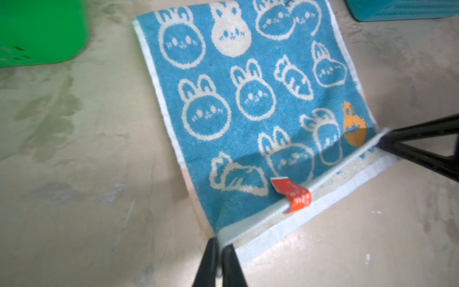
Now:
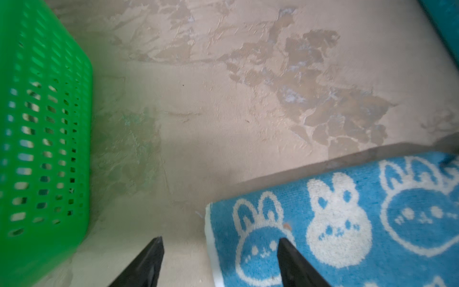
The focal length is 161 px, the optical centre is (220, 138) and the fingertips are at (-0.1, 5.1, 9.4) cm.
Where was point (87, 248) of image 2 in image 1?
[86, 60]
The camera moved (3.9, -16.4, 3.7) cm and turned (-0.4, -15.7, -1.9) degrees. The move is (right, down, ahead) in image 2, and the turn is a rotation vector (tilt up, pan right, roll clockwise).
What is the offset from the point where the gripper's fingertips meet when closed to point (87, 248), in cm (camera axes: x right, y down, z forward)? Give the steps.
Match in image 1: (86, 60)
Lens distortion: small
Without the rotation = (86, 60) rotated by (0.4, 15.7, 1.9) degrees = (150, 68)
Shift in y = 68 − 248 = -180 px
Pixels from centre = 68 − 138 = -70 px
Depth = (focal length × move down − pixels from centre × move ahead) ÷ shift = (161 × (-16.4) − (-70) × 3.7) ÷ (-180) = (-2640.4 − (-259)) ÷ (-180) = -2381.4 ÷ (-180) = 13.2 cm
Right of the camera ≈ -10.9 cm
Down from the camera ≈ 8.5 cm
From the fingertips = (right, down, depth) − fingertips = (-10.9, 8.5, 13.2) − (-0.1, 5.1, 9.4) = (-10.8, 3.4, 3.8) cm
Would the fingertips close on that exact spot? no
